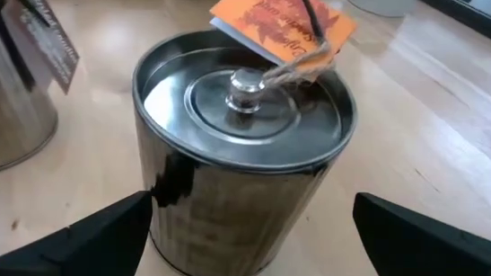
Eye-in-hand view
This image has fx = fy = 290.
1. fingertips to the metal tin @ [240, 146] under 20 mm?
no
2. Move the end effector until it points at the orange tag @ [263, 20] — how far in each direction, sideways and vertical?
right by 2 mm and up by 65 mm
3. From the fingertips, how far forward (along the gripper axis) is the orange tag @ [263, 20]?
27 mm
